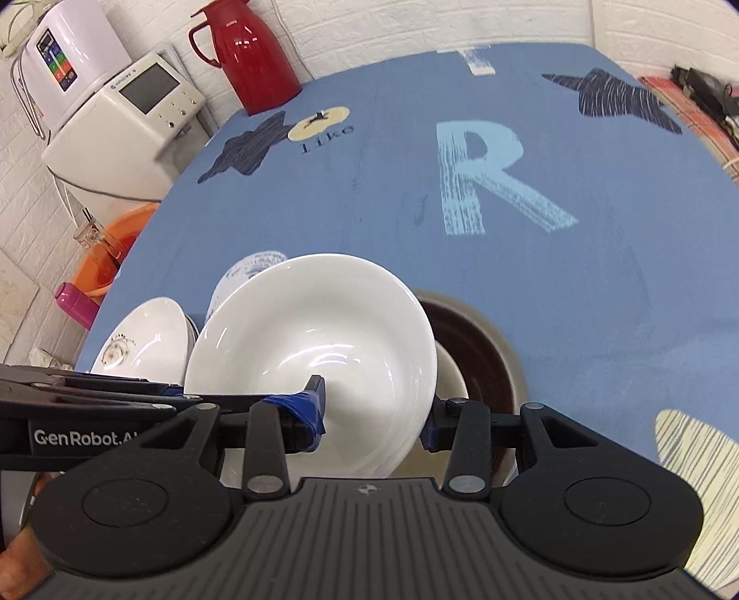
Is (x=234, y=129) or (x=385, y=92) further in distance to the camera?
(x=234, y=129)

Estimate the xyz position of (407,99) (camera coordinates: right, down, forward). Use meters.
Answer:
(0.059, -0.308, 0.463)

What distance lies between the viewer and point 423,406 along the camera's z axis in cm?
11.0

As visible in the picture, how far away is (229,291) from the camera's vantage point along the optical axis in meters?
0.33

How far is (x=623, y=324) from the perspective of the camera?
7.45 inches

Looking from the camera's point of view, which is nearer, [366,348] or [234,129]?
[366,348]

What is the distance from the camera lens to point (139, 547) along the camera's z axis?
0.108 feet

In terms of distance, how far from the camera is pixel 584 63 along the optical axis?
16.46 inches

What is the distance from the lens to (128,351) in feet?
0.97

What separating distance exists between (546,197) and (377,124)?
268mm

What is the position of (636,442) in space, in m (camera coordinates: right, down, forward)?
(0.161, 0.086, 0.147)

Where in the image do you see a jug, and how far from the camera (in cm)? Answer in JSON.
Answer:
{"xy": [245, 56], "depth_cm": 54.4}

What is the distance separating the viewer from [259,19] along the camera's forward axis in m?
0.52

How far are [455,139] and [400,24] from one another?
1.457 feet

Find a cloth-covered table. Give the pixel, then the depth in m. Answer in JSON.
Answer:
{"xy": [578, 300], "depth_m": 0.211}

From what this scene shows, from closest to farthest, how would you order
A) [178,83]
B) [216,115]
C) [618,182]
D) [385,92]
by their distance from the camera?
[618,182] < [385,92] < [178,83] < [216,115]

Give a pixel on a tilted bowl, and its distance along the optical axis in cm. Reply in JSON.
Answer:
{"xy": [314, 351], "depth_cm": 16.1}

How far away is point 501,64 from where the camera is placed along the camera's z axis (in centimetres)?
47.2

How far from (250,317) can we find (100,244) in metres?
0.79

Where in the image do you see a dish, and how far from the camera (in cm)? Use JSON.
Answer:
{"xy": [481, 351], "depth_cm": 17.6}

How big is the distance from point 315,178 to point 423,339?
0.33 meters

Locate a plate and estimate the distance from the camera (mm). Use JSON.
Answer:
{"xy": [143, 342], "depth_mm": 296}
